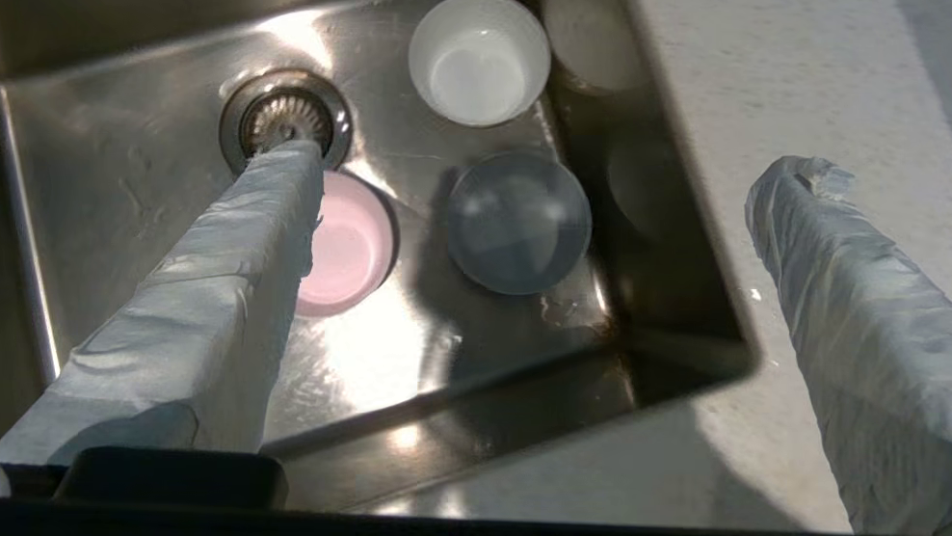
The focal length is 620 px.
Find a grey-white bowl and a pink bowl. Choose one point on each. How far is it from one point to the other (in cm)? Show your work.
Grey-white bowl: pixel (519, 222), depth: about 58.3 cm
Pink bowl: pixel (348, 248), depth: about 57.6 cm
Difference in the image plane: about 16.1 cm
Depth difference = 58.3 - 57.6 = 0.7 cm
Distance = sqrt(difference in the image plane^2 + depth difference^2) = sqrt(16.1^2 + 0.7^2) = 16.1 cm
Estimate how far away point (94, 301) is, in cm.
56.6
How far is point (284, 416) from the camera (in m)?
0.55
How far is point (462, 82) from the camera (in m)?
0.60
